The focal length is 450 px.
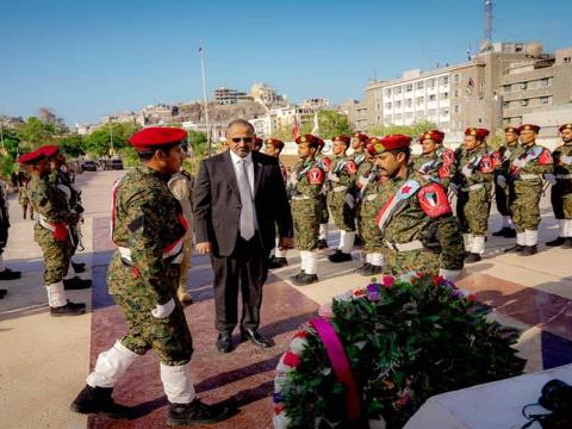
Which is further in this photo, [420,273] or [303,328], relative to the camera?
[420,273]

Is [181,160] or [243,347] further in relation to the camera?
[243,347]

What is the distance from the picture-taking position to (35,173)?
498 cm

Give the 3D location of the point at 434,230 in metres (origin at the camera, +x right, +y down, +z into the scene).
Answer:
(1.15, 0.13, 3.57)

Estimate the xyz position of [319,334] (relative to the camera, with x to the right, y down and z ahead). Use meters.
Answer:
(0.18, 0.63, 2.39)

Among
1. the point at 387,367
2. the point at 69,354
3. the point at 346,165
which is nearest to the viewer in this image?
the point at 387,367

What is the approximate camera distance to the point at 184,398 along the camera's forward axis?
10.1 feet

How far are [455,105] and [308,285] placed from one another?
81109 mm

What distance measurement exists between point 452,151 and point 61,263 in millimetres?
6402

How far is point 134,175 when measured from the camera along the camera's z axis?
2.89m

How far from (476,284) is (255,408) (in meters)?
3.84

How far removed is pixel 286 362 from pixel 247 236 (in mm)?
1886

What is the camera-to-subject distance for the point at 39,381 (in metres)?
3.71

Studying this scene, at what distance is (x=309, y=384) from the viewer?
7.42 feet

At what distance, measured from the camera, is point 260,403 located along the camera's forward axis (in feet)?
11.0

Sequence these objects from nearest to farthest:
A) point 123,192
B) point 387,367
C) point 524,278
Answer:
point 387,367 < point 123,192 < point 524,278

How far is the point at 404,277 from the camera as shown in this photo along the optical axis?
297 cm

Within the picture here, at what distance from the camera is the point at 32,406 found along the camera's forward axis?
11.0ft

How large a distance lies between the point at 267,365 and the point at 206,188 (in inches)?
66.9

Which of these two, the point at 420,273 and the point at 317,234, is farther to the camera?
the point at 317,234

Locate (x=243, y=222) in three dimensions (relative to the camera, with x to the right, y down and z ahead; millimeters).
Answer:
(-395, 72, 4153)

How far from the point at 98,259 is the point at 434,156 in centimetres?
614

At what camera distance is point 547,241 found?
8.36m
